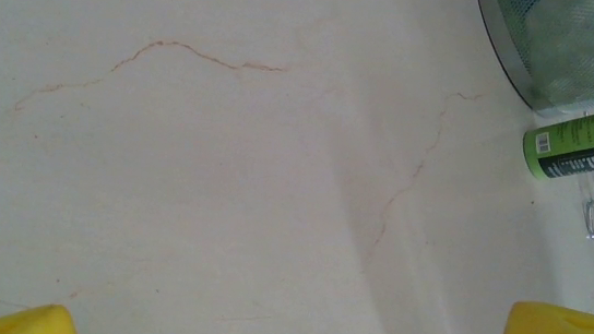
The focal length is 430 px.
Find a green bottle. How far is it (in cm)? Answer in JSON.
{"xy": [587, 144], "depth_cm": 36.4}
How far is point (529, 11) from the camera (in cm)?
37.8
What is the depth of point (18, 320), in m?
0.083
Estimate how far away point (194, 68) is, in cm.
19.0
